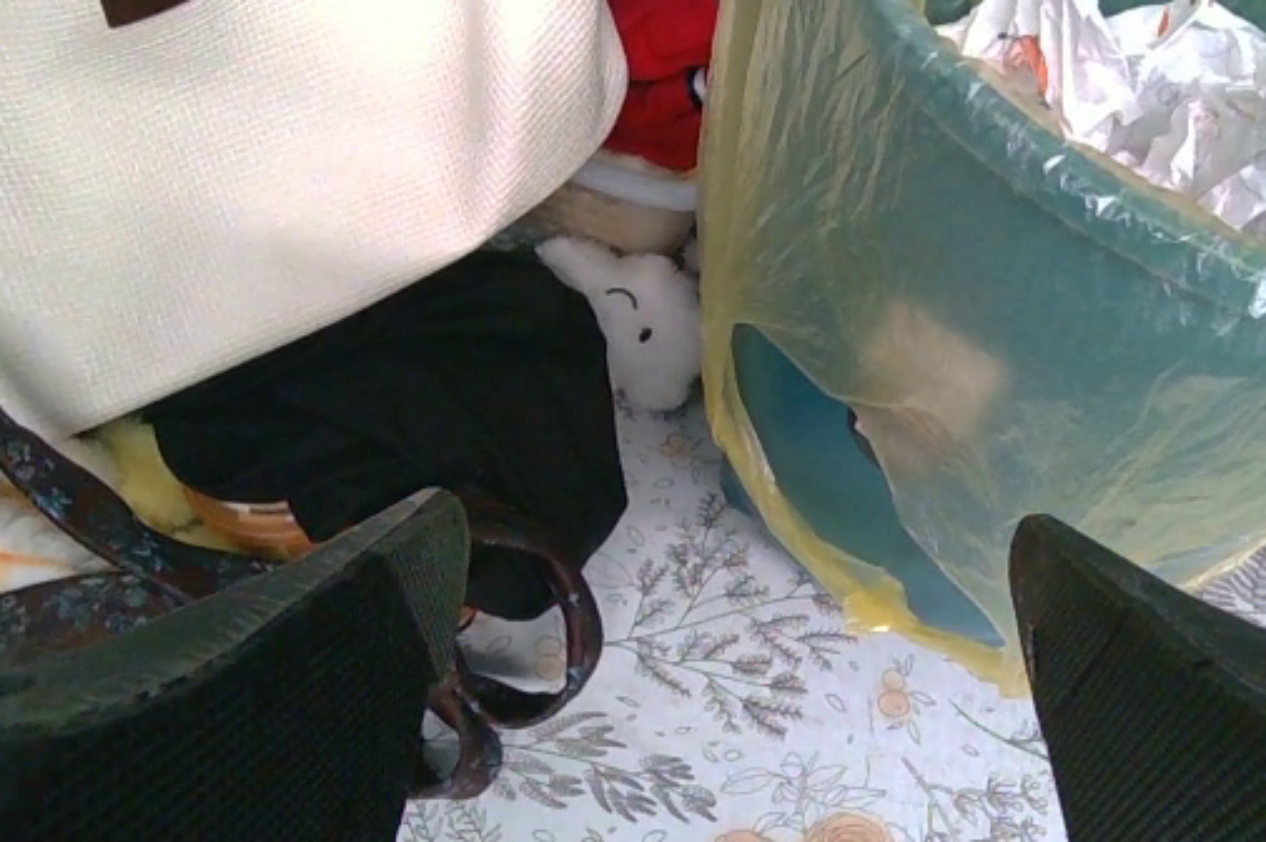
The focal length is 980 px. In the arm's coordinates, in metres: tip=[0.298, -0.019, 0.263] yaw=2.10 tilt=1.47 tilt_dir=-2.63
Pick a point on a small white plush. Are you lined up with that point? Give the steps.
Small white plush: pixel (643, 294)
Going straight down, the gripper lands at: (601, 824)
Gap right in the picture ≈ -0.007 m (measured parallel to the ground, though from here the point appears right of the landing spot)
Gap up in the picture ≈ 0.200 m
Picture right, in the arm's axes = (cos(yaw), sin(yaw)) = (cos(2.10), sin(2.10)) = (-0.505, 0.863)
Picture up, in the arm's axes = (-sin(yaw), cos(yaw)) = (-0.863, -0.505)
Move = gap right × picture right + gap up × picture up = -0.007 × (-0.505, 0.863) + 0.200 × (-0.863, -0.505) = (-0.169, -0.107) m
New position = tip + move = (0.298, -0.019) + (-0.169, -0.107) = (0.129, -0.126) m
Length of the move = √((-0.169)² + (-0.107)²) = 0.200 m
Lined up (within 0.02 m)? 0.200 ≥ 0.02, so no
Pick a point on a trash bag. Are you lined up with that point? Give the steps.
Trash bag: pixel (973, 332)
Going straight down, the gripper lands at: (601, 824)
Gap right in the picture ≈ 0.051 m
Gap up in the picture ≈ 0.057 m
Picture right, in the arm's axes = (cos(yaw), sin(yaw)) = (cos(2.10), sin(2.10)) = (-0.505, 0.863)
Picture up, in the arm's axes = (-sin(yaw), cos(yaw)) = (-0.863, -0.505)
Move = gap right × picture right + gap up × picture up = 0.051 × (-0.505, 0.863) + 0.057 × (-0.863, -0.505) = (-0.075, 0.015) m
New position = tip + move = (0.298, -0.019) + (-0.075, 0.015) = (0.223, -0.004) m
Length of the move = √((-0.075)² + 0.015²) = 0.076 m
Lined up (within 0.02 m)? 0.076 ≥ 0.02, so no
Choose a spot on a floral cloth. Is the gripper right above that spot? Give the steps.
Floral cloth: pixel (783, 808)
Going straight down, the gripper lands at: (601, 824)
Gap right in the picture ≈ 0.067 m
Gap up in the picture ≈ 0.010 m
Picture right, in the arm's axes = (cos(yaw), sin(yaw)) = (cos(2.10), sin(2.10)) = (-0.505, 0.863)
Picture up, in the arm's axes = (-sin(yaw), cos(yaw)) = (-0.863, -0.505)
Move = gap right × picture right + gap up × picture up = 0.067 × (-0.505, 0.863) + 0.010 × (-0.863, -0.505) = (-0.042, 0.053) m
New position = tip + move = (0.298, -0.019) + (-0.042, 0.053) = (0.256, 0.034) m
Length of the move = √((-0.042)² + 0.053²) = 0.068 m
Lined up (within 0.02 m)? 0.068 ≥ 0.02, so no
